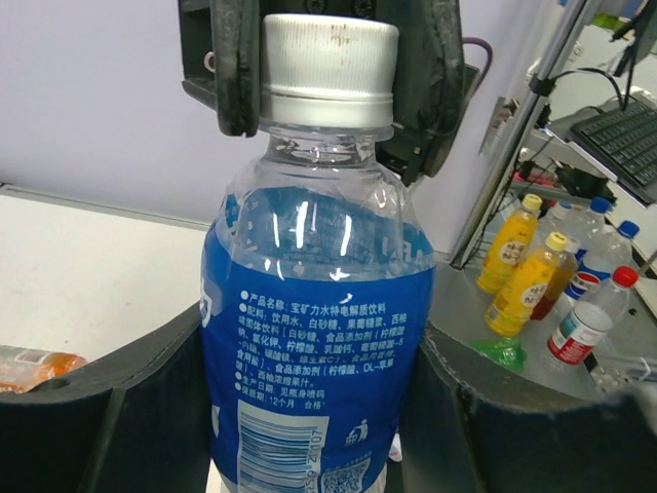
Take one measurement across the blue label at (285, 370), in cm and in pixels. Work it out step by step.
Real size ≈ 4.7 cm
Edges: (205, 355), (404, 392)
Size in pixels = √((404 − 205)² + (392 − 355)²) = 202 px
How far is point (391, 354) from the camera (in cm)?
9.5
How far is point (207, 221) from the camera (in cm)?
98.4
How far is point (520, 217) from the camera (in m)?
0.822
